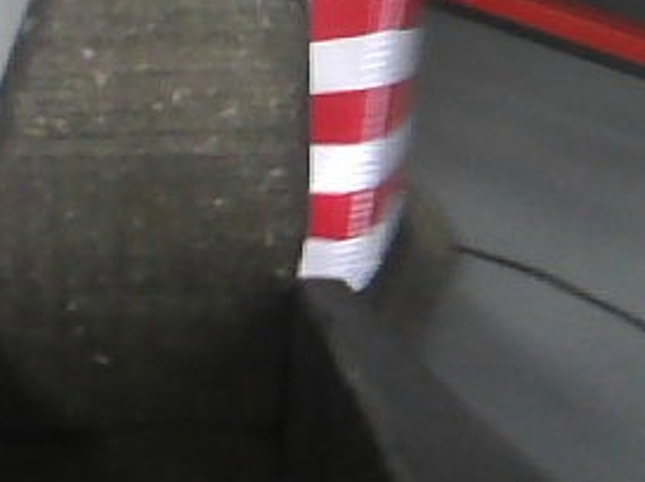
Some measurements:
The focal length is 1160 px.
1. depth check: point (187, 50) vs point (400, 64), which is farther
point (400, 64)
2. Okay, point (213, 305) versus point (445, 357): which one's closer to the camera?
point (213, 305)
3. what depth is point (556, 29) at
Answer in mm.
1699 millimeters
4. How far away does point (218, 62) sit from the point where this was shot? Answer in mm.
108 millimeters
5. Give me the depth of point (1, 459). Answer in mm.
116 millimeters
6. how far apart point (445, 357) and point (1, 459)
Answer in mm.
1338 millimeters
